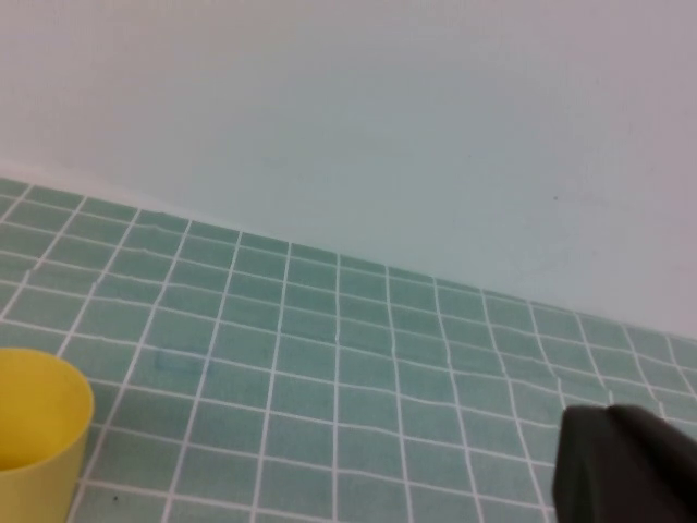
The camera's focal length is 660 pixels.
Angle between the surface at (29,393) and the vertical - 5 deg
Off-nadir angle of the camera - 58 deg
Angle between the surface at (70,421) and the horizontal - 86 deg
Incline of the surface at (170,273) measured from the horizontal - 0 deg
